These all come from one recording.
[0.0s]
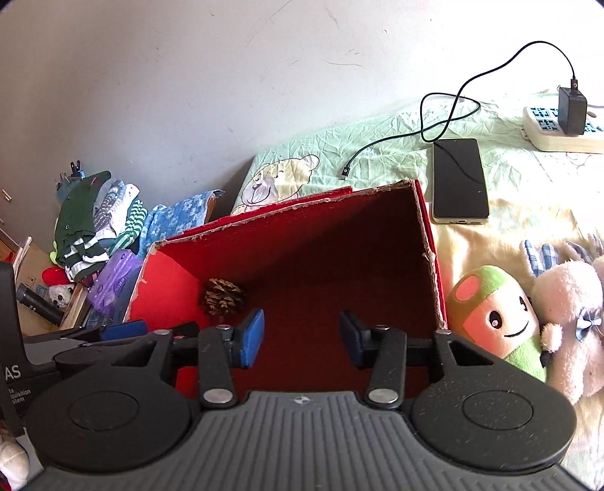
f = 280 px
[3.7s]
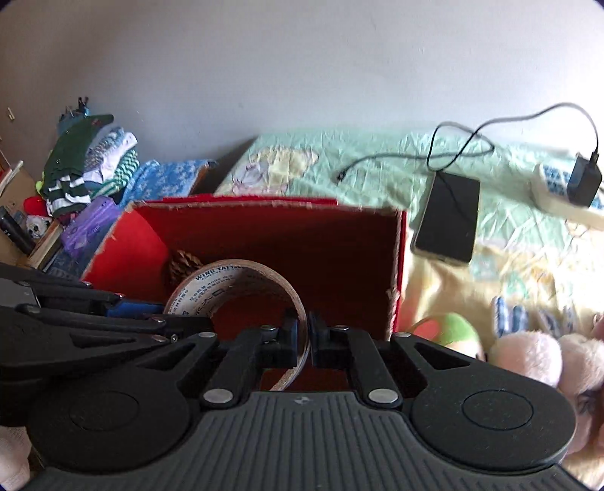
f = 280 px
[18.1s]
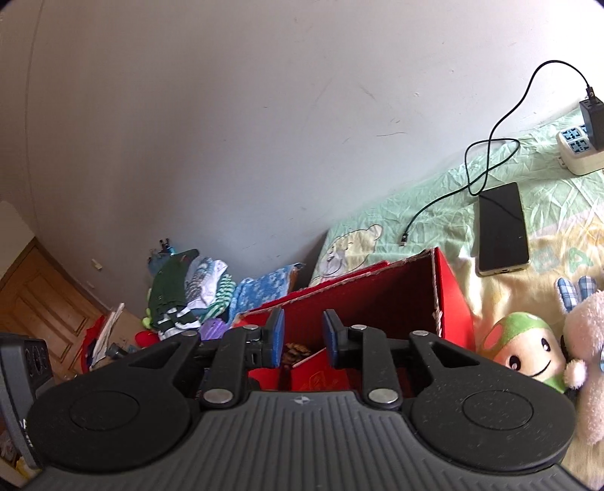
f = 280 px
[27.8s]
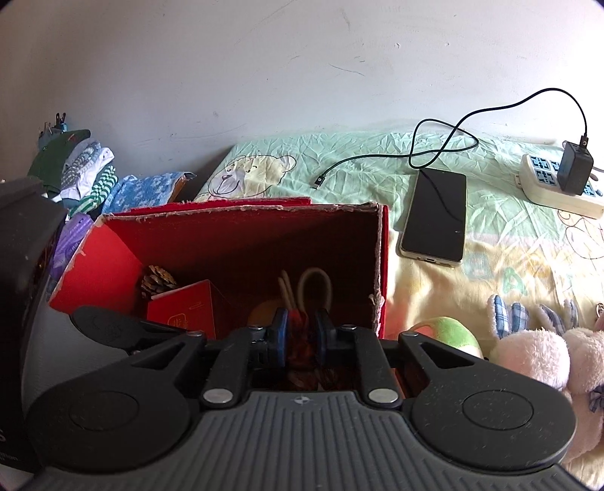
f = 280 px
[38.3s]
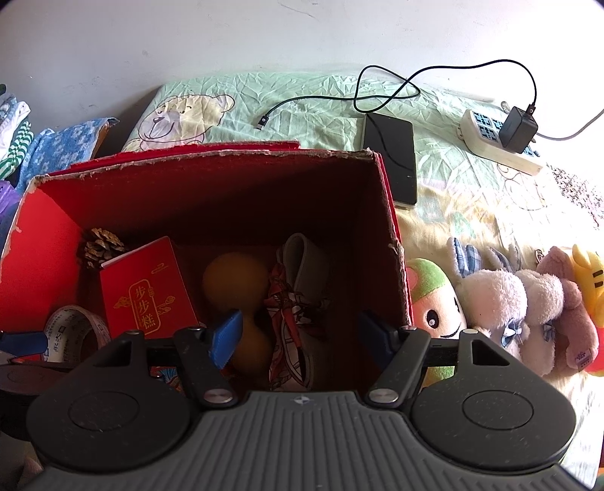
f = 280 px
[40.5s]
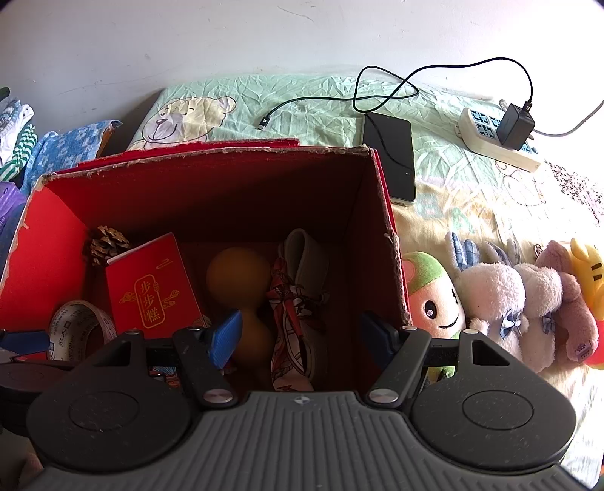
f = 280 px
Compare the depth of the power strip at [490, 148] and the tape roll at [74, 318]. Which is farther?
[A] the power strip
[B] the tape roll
[A]
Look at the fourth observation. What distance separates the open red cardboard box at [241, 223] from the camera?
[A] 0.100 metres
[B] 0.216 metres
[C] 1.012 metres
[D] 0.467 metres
[B]
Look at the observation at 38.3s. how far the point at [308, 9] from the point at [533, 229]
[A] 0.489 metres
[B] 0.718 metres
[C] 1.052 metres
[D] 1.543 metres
[A]
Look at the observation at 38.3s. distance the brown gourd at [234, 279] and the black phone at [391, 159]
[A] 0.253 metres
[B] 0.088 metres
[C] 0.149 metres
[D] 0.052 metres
[A]
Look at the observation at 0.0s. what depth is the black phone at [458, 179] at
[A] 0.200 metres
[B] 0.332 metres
[B]
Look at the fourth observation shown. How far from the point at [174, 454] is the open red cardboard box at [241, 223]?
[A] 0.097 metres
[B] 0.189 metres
[B]
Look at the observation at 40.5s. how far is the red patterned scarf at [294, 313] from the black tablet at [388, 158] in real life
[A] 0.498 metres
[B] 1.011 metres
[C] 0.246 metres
[C]
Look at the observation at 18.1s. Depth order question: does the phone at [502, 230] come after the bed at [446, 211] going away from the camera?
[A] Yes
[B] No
[B]
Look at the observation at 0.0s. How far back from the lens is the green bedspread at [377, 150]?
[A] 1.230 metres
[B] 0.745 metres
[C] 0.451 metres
[C]
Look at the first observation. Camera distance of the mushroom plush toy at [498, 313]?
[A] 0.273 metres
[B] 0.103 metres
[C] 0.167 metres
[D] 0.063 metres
[C]
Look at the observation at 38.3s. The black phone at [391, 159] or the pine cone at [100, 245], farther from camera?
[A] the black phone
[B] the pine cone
[A]
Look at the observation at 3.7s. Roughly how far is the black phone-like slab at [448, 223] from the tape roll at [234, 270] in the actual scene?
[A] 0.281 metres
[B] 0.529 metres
[A]
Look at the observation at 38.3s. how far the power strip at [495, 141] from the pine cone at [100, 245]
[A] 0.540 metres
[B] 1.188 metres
[A]
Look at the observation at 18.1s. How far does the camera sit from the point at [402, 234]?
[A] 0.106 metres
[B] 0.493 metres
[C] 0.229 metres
[B]
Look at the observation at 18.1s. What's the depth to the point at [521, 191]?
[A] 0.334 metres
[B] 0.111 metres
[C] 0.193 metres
[A]
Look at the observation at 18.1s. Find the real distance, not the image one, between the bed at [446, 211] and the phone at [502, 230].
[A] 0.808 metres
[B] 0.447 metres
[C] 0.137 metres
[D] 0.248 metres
[C]
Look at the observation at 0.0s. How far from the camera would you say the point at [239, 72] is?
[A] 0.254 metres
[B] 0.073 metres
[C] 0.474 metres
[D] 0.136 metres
[C]
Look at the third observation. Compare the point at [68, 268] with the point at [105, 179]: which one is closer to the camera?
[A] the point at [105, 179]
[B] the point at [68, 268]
[A]
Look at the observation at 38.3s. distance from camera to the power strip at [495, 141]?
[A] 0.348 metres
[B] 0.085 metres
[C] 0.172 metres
[A]
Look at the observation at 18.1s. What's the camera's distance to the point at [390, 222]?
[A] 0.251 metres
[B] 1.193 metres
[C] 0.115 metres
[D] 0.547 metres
[D]
